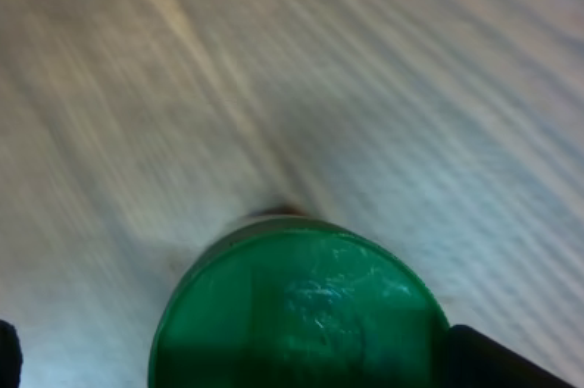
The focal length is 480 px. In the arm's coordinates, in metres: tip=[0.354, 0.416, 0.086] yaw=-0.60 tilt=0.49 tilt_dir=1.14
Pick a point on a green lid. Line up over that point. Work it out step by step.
Green lid: pixel (303, 327)
Spot straight below the gripper: (232, 346)
Gap right in the picture ≈ 0.014 m
Gap up in the picture ≈ 0.004 m
Picture right, in the arm's axes = (cos(yaw), sin(yaw)) = (cos(-0.60), sin(-0.60)) = (0.825, -0.565)
Picture up, in the arm's axes = (-sin(yaw), cos(yaw)) = (0.565, 0.825)
Move = gap right * picture right + gap up * picture up = 0.014 * (0.825, -0.565) + 0.004 * (0.565, 0.825) = (0.014, -0.005) m
New position = tip + move = (0.354, 0.416) + (0.014, -0.005) = (0.368, 0.411) m
Length of the move = sqrt(0.014^2 + (-0.005)^2) = 0.015 m
Lined up before the move (within 0.02 m)? 0.015 < 0.02, so yes
